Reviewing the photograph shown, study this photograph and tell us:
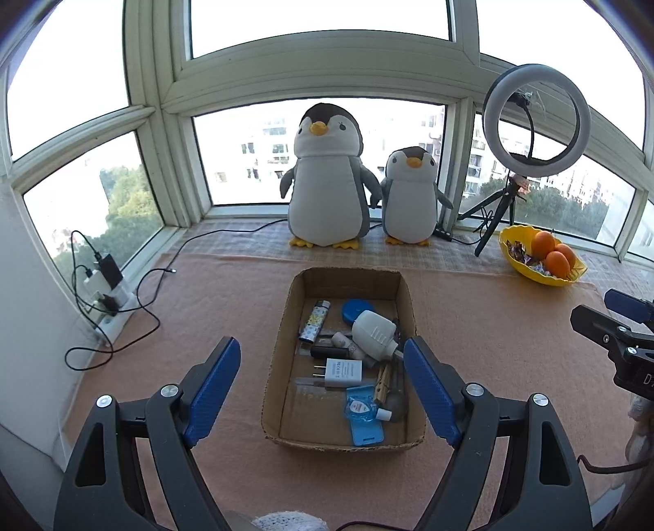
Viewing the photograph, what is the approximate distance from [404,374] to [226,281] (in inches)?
14.47

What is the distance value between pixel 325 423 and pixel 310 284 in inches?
8.77

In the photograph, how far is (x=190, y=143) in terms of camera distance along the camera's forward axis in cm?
54.5

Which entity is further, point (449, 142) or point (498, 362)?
point (449, 142)

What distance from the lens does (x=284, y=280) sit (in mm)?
470

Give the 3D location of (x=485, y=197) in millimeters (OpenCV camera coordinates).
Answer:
(432, -194, 540)

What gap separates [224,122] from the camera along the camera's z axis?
1.740ft

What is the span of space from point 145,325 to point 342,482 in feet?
1.393

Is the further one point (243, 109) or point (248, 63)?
point (243, 109)

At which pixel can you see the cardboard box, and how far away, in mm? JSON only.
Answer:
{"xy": [282, 347], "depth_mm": 307}

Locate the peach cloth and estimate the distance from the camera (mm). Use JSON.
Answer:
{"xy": [470, 347], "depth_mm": 331}

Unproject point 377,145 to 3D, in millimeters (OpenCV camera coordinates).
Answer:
(127, -291, 518)

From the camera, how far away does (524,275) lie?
0.409m

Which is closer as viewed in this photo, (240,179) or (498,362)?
(498,362)

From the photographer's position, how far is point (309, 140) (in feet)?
1.394

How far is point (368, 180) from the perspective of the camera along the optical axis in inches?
19.10

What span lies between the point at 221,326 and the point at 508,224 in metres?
0.755

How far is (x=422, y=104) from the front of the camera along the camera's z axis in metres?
0.433

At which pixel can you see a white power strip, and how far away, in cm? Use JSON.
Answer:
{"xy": [127, 304], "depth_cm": 39.8}

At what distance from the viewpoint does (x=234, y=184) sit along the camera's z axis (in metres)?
0.654
